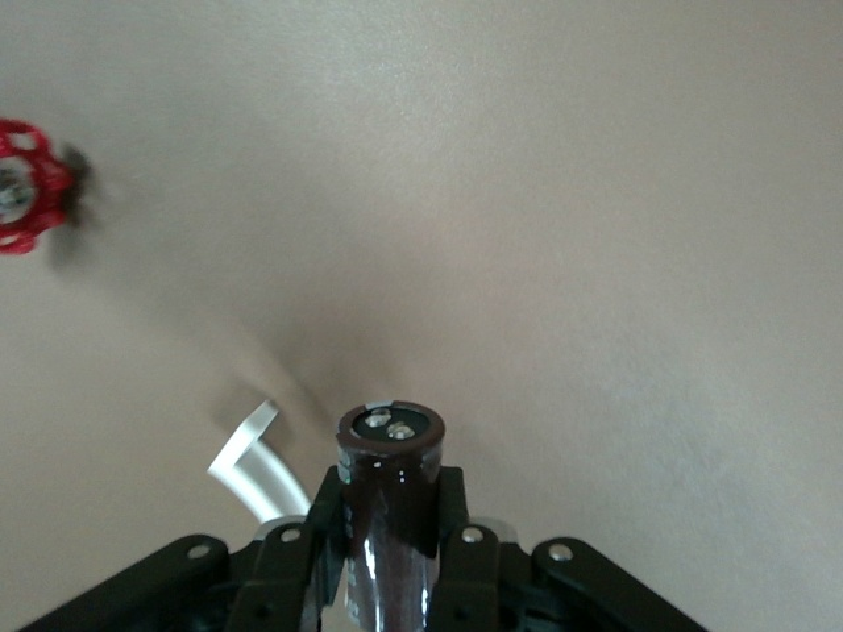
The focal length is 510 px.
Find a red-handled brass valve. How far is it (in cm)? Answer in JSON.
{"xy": [33, 177], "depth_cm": 18.6}
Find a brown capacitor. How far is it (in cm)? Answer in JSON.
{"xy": [390, 440], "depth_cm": 13.3}
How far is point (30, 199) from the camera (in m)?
0.19
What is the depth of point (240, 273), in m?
0.21
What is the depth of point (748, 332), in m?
0.20
